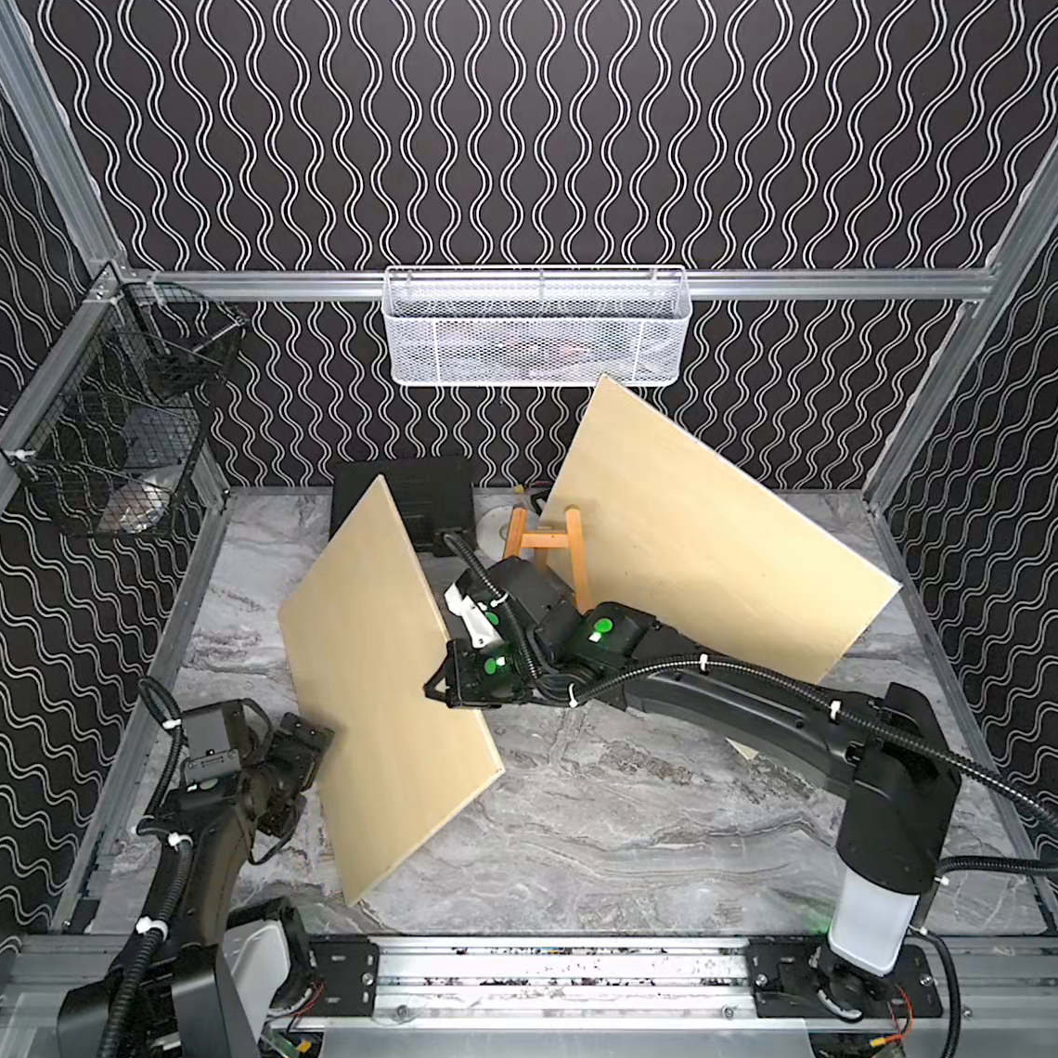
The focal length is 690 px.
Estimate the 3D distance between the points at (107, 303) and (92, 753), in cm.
59.1
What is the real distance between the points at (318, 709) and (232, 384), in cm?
54.4
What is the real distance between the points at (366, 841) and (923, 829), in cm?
59.3
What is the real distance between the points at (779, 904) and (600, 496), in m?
0.551
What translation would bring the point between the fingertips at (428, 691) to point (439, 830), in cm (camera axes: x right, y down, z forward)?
1.7, 13.7, -4.6
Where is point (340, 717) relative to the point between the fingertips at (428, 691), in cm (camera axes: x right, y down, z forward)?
-12.8, 5.6, 12.1
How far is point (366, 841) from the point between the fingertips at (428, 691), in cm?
20.8
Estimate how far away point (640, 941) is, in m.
0.792
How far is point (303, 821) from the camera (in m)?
0.868
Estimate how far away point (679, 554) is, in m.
0.888
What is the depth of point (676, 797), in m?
0.895
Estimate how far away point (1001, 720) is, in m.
0.948
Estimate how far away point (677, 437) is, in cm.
85.5
